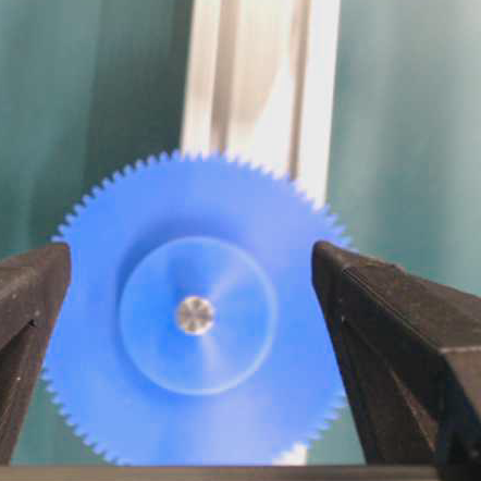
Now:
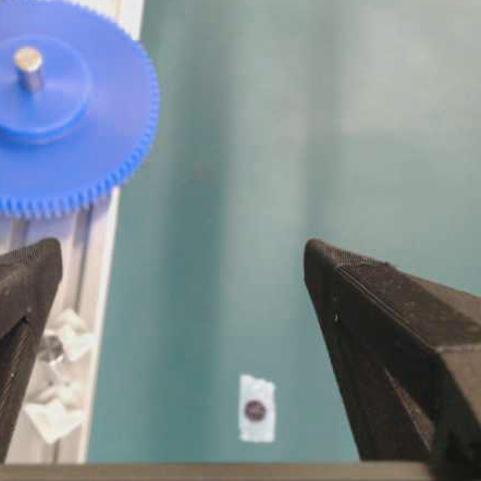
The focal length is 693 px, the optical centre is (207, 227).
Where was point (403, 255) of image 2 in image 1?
out of view
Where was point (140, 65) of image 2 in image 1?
hidden
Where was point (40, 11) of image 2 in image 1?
[190, 185]
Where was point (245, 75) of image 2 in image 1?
[469, 168]
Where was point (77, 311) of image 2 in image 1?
out of view
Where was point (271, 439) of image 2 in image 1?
out of view
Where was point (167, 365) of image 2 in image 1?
out of view
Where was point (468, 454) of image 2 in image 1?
on the gripper
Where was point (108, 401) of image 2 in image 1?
out of view
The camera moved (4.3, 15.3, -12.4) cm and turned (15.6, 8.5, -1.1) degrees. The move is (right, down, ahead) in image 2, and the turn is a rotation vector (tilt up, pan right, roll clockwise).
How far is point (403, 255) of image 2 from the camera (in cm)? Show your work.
In image 1: out of view, so can't triangulate
Depth ≈ 38.5 cm
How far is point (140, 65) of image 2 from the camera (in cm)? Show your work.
In image 1: hidden, so can't triangulate
Depth ≈ 34.2 cm
